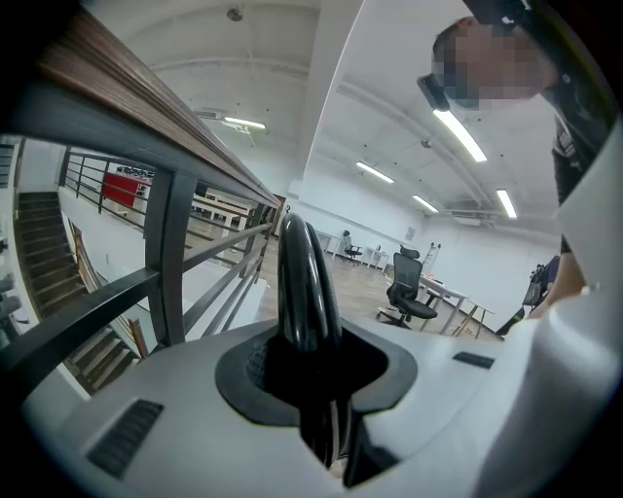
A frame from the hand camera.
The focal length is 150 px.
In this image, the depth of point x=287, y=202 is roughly 4.8 metres.
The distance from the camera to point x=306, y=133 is 1.8 metres.
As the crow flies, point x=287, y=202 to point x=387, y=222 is 4.0 metres.
